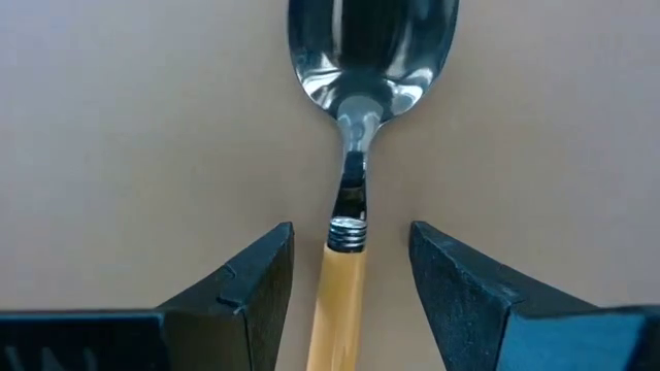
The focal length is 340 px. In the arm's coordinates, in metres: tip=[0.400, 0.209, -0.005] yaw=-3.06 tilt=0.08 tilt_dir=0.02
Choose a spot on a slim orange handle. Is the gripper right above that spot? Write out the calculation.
Slim orange handle: at (344, 278)
Going straight down, the gripper lands at: (360, 243)
Offset right in the picture ≈ -0.005 m
Offset up in the picture ≈ -0.009 m
Picture right, in the arm's axes = (cos(yaw), sin(yaw)) = (cos(-3.06), sin(-3.06)) = (-0.997, -0.082)
Picture up, in the arm's axes = (-sin(yaw), cos(yaw)) = (0.082, -0.997)
Move = offset right · picture right + offset up · picture up = -0.005 · (-0.997, -0.082) + (-0.009) · (0.082, -0.997) = (0.004, 0.009) m
New position = tip + move = (0.400, 0.209) + (0.004, 0.009) = (0.404, 0.218) m
Distance to move = √(0.004² + 0.009²) = 0.010 m
Lined up (within 0.02 m)? 0.010 < 0.02, so yes
